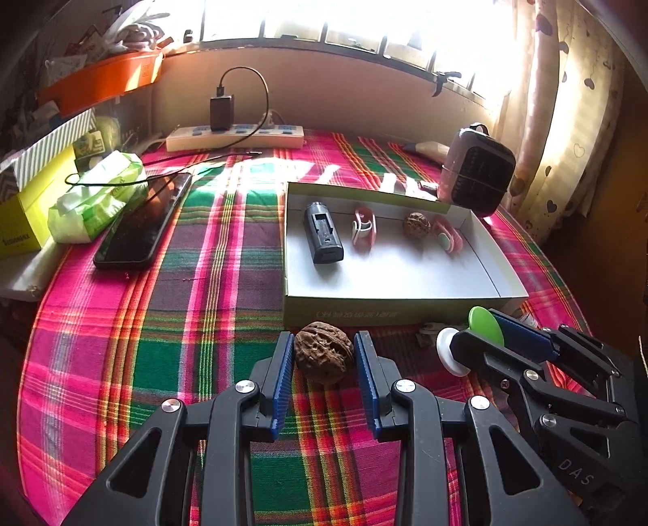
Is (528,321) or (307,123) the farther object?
(307,123)

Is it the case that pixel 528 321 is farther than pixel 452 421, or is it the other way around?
pixel 528 321

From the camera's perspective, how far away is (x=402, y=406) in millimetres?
71

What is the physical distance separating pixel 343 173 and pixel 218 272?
0.24 metres

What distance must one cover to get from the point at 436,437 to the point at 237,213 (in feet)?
0.83

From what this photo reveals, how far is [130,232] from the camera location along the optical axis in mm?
192

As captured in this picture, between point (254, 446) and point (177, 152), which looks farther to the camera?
point (177, 152)

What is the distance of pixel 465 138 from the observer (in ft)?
0.88

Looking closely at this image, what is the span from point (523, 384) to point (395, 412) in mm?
62

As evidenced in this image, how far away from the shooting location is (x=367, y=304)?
0.16 metres

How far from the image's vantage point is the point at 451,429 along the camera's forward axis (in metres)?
0.06

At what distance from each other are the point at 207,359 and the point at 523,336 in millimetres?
199

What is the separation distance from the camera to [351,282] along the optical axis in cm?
20.9

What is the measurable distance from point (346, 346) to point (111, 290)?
202 millimetres

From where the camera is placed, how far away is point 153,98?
1.169ft

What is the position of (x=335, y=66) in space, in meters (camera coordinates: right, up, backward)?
(0.025, 0.463, -0.412)

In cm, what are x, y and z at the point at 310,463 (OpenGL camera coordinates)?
(-0.8, -10.9, -11.5)

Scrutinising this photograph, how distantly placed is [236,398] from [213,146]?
0.42 m

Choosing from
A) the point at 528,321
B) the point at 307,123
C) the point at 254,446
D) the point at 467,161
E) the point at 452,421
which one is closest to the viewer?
the point at 452,421

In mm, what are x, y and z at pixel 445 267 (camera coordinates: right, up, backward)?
(130, 8, -245)

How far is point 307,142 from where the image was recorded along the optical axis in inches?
17.00

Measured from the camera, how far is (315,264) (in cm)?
21.5

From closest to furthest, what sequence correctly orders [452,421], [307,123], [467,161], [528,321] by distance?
[452,421] → [528,321] → [467,161] → [307,123]
